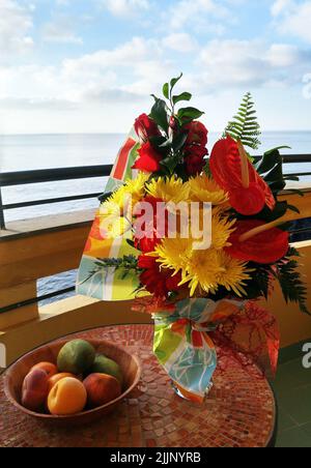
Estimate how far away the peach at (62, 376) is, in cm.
80.9
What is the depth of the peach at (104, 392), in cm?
79.0
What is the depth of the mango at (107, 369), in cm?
87.5
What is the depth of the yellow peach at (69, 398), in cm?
75.5
